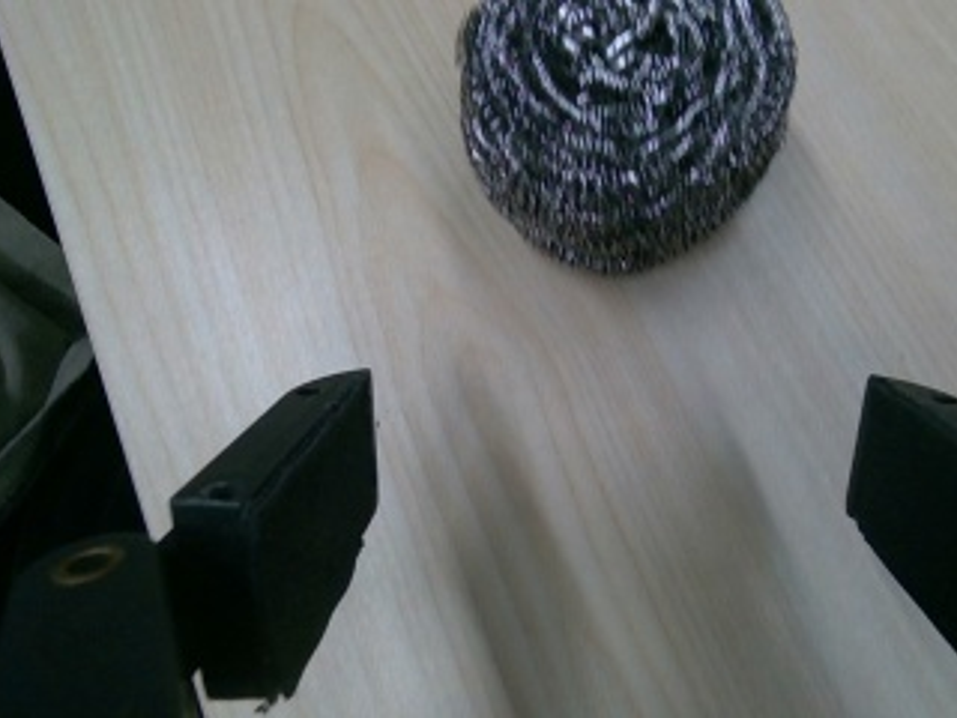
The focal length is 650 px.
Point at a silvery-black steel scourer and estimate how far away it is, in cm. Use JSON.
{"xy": [626, 94], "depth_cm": 10.4}
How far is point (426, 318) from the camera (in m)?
0.136
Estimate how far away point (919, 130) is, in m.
0.142
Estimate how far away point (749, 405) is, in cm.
12.9
